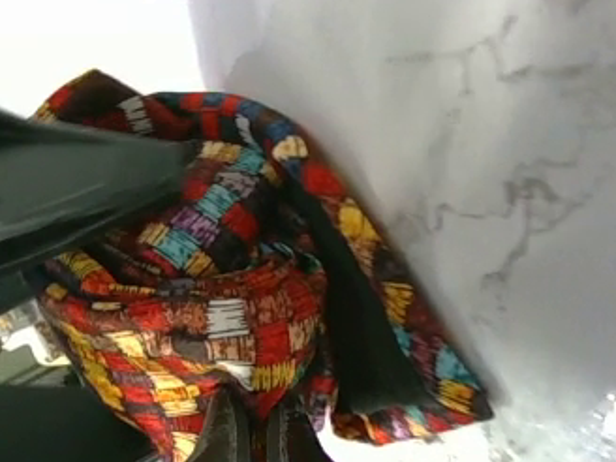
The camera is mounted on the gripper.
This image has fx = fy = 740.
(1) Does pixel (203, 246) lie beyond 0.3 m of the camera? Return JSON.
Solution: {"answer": false}
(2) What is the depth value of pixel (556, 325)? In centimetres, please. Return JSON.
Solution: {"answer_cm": 10.1}
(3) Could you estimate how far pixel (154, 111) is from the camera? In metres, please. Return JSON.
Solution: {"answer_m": 0.156}
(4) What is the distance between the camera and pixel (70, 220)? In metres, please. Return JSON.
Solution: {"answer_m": 0.125}
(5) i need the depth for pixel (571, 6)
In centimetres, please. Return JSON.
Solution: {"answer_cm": 7.7}
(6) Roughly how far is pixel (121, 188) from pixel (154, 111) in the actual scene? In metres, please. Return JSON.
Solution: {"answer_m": 0.031}
